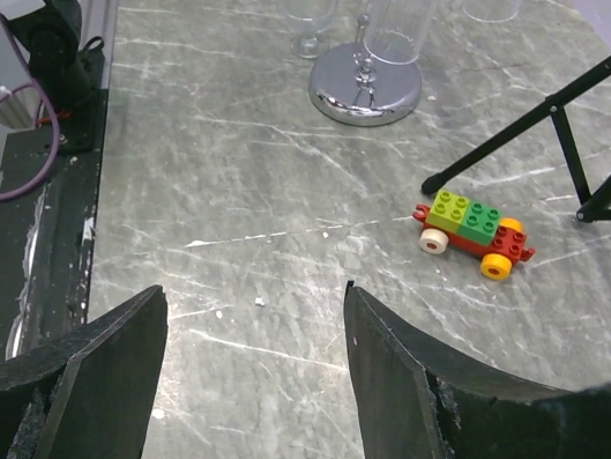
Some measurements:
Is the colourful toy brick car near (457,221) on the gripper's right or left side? Right
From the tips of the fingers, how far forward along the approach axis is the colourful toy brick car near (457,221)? Approx. 8.6 in
